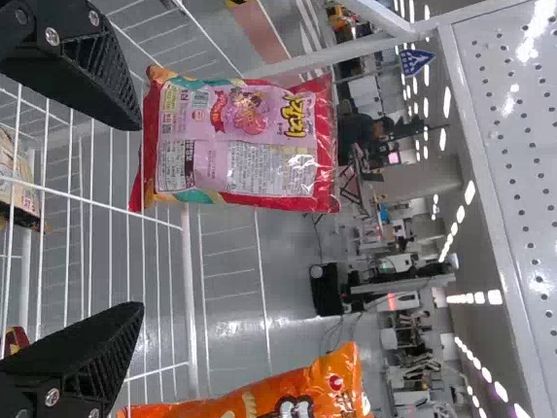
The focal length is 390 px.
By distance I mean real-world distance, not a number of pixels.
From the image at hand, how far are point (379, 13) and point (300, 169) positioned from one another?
18.0cm

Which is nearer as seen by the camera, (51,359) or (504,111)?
(51,359)

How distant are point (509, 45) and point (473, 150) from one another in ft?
0.40

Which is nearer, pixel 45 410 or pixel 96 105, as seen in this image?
pixel 45 410

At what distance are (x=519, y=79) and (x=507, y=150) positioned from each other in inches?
3.08

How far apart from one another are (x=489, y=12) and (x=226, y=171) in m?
0.33

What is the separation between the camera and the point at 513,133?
1.218 ft

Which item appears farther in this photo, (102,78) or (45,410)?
(102,78)

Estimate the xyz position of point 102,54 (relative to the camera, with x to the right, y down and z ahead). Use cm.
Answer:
(-5.7, -5.0, 12.7)

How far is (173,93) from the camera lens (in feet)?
1.41

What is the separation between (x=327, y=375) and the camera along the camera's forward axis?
1.162ft

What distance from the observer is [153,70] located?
0.45m

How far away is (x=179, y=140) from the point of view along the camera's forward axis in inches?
16.41

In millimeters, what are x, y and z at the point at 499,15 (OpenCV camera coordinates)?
(234, -206, 398)

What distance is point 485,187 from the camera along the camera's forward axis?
37.1 centimetres

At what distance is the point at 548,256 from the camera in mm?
338

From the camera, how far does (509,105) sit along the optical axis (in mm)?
379

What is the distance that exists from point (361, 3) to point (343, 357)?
13.77 inches

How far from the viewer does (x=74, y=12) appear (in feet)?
0.37

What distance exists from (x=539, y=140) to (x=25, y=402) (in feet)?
1.41

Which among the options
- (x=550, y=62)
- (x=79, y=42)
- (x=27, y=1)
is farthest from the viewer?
(x=550, y=62)

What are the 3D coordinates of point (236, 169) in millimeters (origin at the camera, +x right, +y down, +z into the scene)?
(-45, -42, 415)

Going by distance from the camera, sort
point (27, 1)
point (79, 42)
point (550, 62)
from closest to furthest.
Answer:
point (27, 1) < point (79, 42) < point (550, 62)
